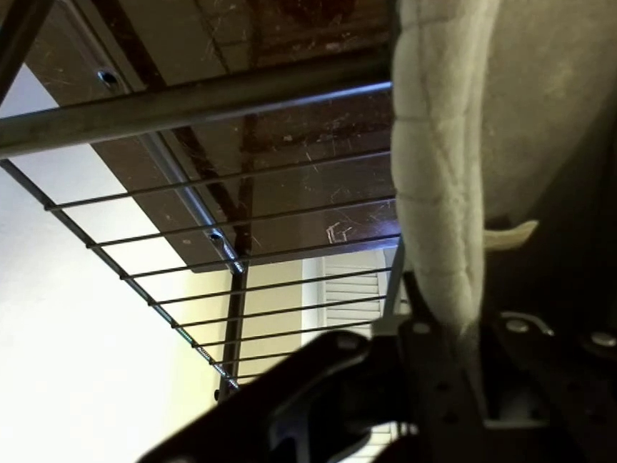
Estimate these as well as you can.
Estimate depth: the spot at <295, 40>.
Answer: About 33.6 cm
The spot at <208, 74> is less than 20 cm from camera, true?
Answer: No
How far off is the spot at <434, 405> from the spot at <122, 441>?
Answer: About 81.1 cm
